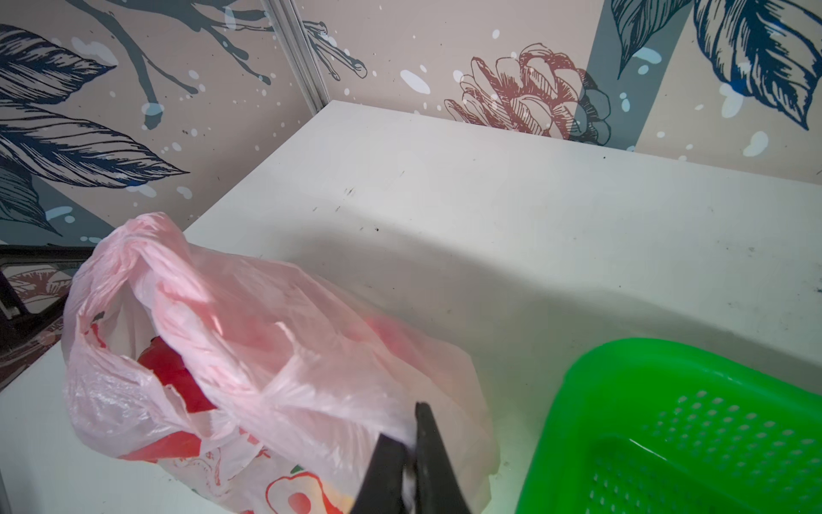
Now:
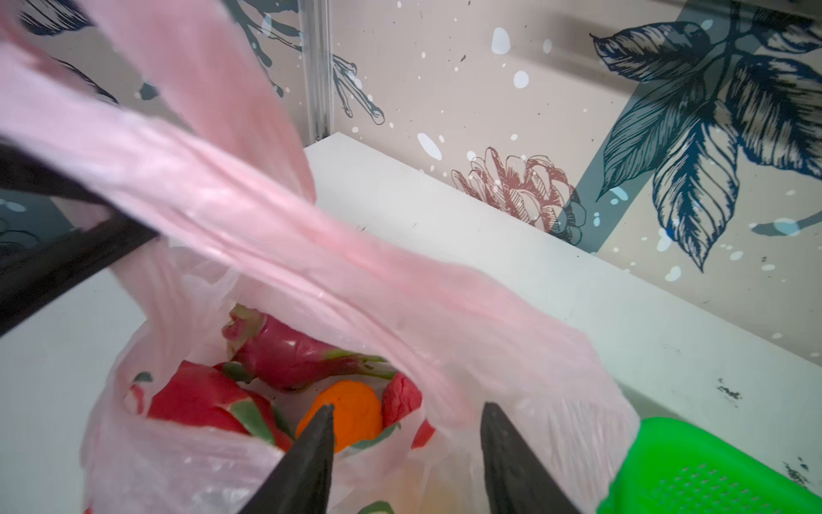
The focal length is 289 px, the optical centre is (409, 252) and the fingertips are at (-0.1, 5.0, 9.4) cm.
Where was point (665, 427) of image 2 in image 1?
[637, 348]
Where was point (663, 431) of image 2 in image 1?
[634, 353]
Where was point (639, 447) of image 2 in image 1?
[601, 373]
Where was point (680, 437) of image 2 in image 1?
[659, 360]
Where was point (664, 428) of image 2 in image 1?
[634, 350]
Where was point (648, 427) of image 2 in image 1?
[613, 350]
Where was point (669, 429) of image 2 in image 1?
[643, 350]
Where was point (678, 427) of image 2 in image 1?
[657, 346]
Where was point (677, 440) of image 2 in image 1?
[656, 362]
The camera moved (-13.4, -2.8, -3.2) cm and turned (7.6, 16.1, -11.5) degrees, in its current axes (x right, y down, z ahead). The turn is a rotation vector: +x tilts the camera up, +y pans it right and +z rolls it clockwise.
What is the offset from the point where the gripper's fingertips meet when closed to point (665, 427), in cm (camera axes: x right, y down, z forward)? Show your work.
Same point in image 1: (637, 348)
Lens distortion: small
With the camera's turn undone = (637, 348) rotated by (-7.6, -16.1, 11.5) degrees = (512, 407)
Shift in x = 512 - 665 = -153 px
Pixels from centre = 512 - 409 = 103 px
Depth = (focal length * move right - pixels from centre * move ahead) / shift = (289 * (-13.4) - 103 * (-3.2)) / (-153) = (-3872.6 - (-329.6)) / (-153) = -3543 / (-153) = 23.2 cm
Right of the camera ~ 20.7 cm
Down from the camera ~ 13.2 cm
From the fingertips = (right, down, depth) - fingertips = (20.7, 13.2, 23.2) - (-0.1, 5.0, 9.4) = (20.8, 8.2, 13.8) cm
If I closed now, would that point be between the fingertips? no
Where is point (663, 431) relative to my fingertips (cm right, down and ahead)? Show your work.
Same point in image 1: (634, 353)
Lens distortion: small
With the camera's turn undone = (634, 353) rotated by (-7.6, -16.1, 11.5) degrees = (509, 412)
Shift in x = 509 - 663 = -154 px
Pixels from centre = 509 - 409 = 100 px
Depth = (focal length * move right - pixels from centre * move ahead) / shift = (289 * (-13.4) - 100 * (-3.2)) / (-154) = (-3872.6 - (-320)) / (-154) = -3552.6 / (-154) = 23.1 cm
Right of the camera ~ 20.4 cm
Down from the camera ~ 13.4 cm
From the fingertips = (right, down, depth) - fingertips = (20.4, 13.4, 23.1) - (-0.1, 5.0, 9.4) = (20.5, 8.4, 13.7) cm
If I closed now, would that point be between the fingertips? no
